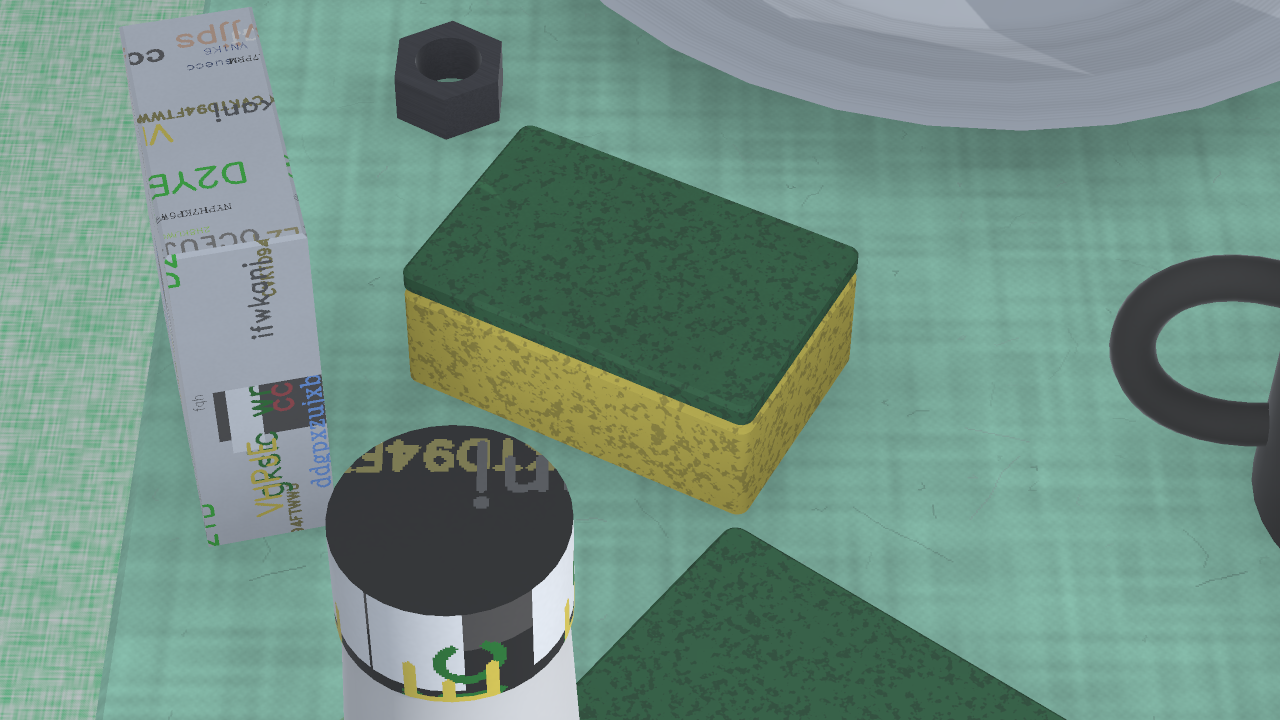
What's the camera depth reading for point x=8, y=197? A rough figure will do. That's 185 cm.
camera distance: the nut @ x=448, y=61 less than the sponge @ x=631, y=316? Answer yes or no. No.
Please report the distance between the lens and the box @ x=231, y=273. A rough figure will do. 60 cm or so.
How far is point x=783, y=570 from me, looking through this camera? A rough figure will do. Roughly 61 cm.
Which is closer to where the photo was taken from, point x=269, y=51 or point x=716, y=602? That would be point x=716, y=602.
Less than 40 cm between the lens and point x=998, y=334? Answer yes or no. No.
